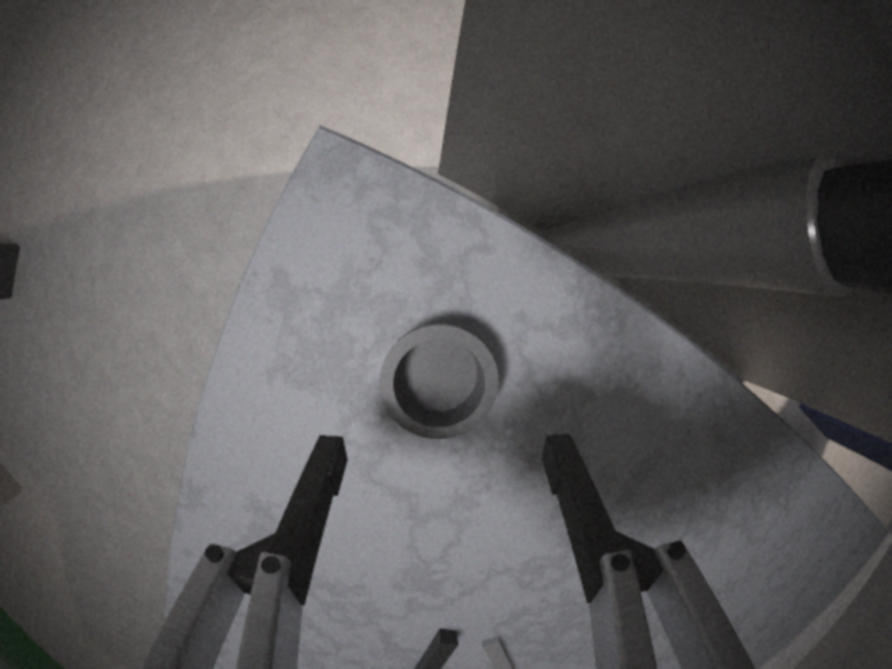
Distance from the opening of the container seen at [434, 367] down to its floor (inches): 0.6
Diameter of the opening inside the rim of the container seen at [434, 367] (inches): 1.3
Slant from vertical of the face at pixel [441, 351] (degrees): 90
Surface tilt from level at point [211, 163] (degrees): 0
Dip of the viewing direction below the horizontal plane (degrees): 80
